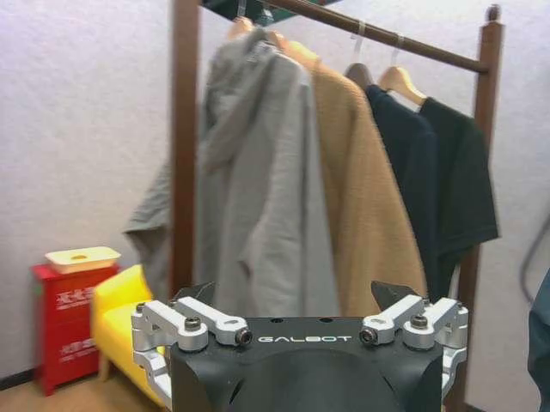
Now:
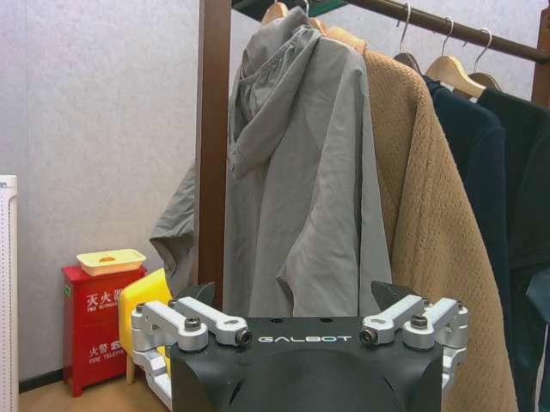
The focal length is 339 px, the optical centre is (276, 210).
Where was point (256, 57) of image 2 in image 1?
[223, 67]
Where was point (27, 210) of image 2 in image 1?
out of view
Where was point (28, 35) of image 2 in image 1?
out of view
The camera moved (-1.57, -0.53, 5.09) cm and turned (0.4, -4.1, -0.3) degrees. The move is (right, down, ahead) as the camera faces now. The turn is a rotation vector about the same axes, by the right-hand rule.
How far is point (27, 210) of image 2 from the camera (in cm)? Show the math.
Match in image 1: out of view, so can't triangulate
Depth ≈ 116.3 cm
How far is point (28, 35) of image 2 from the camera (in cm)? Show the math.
Match in image 1: out of view, so can't triangulate
Depth ≈ 109.3 cm
